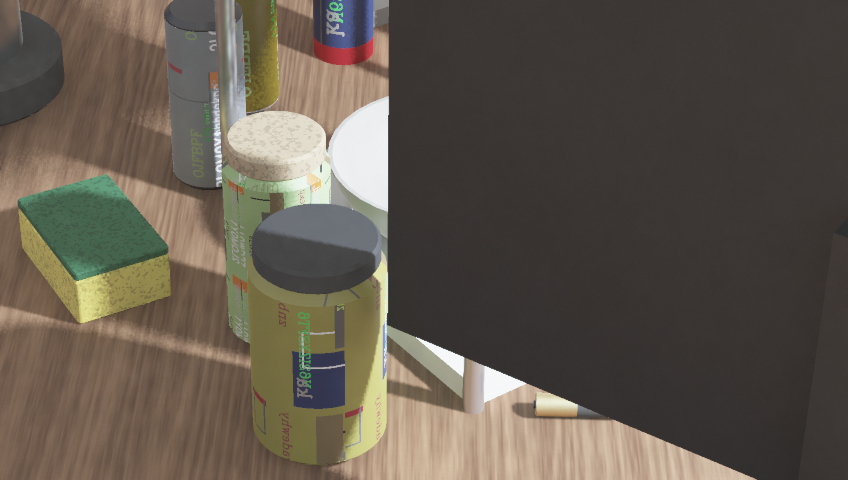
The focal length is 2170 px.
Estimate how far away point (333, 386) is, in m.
1.248
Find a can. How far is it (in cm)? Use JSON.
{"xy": [197, 90], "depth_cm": 148.3}
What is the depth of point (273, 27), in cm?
159.1
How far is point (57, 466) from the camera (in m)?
1.284
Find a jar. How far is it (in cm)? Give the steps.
Pixel: (318, 333)
Edges: (317, 203), (317, 464)
Span in pixels = 464 - 203 = 261 px
Physical span: about 15.4 cm
Depth = focal length * physical span / span in pixels = 2170 * 15.4 / 261 = 128.0 cm
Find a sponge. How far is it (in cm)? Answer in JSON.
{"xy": [94, 248], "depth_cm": 140.0}
